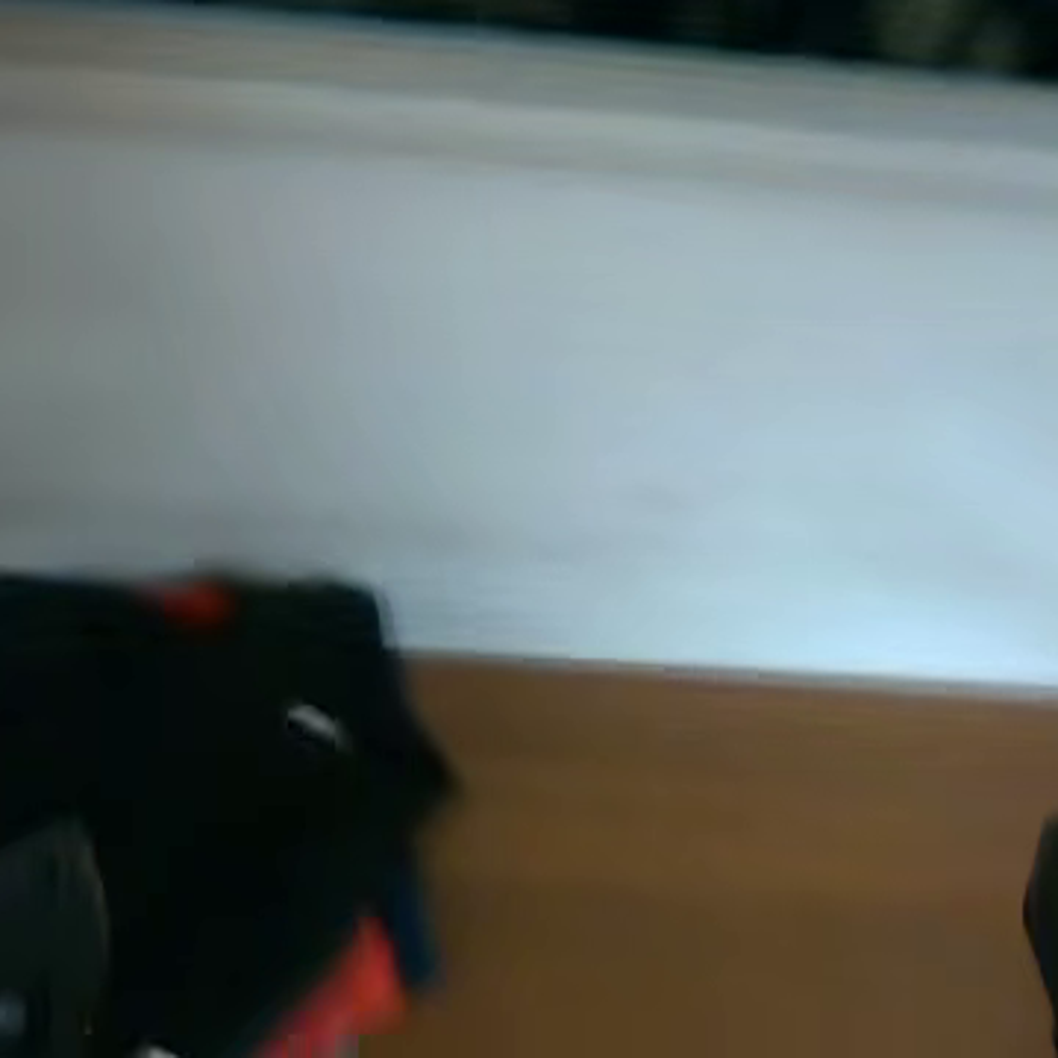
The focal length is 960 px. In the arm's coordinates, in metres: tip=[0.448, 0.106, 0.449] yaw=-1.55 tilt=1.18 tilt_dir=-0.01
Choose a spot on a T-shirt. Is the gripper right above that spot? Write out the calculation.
T-shirt: pixel (160, 771)
Going straight down, the gripper lands: below the picture
Error right in the picture ~ -0.173 m
Error up in the picture ~ 0.179 m
Picture right, in the arm's axes = (cos(yaw), sin(yaw)) = (cos(-1.55), sin(-1.55)) = (0.021, -1.000)
Picture up, in the arm's axes = (-sin(yaw), cos(yaw)) = (1.000, 0.021)
Move = error right * picture right + error up * picture up = -0.173 * (0.021, -1.000) + 0.179 * (1.000, 0.021) = (0.175, 0.177) m
New position = tip + move = (0.448, 0.106) + (0.175, 0.177) = (0.623, 0.283) m
Distance to move = sqrt(0.175**2 + 0.177**2) = 0.249 m
Lined up (within 0.02 m)? 0.249 >= 0.02, so no
